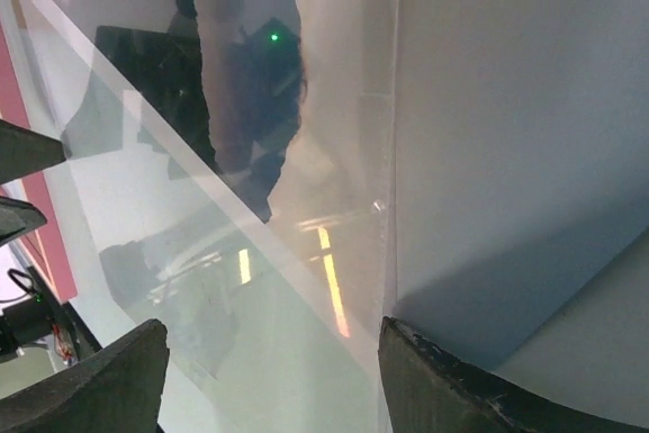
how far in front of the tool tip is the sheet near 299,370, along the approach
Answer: 1.7 cm
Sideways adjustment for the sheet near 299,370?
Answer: right: 1.2 cm
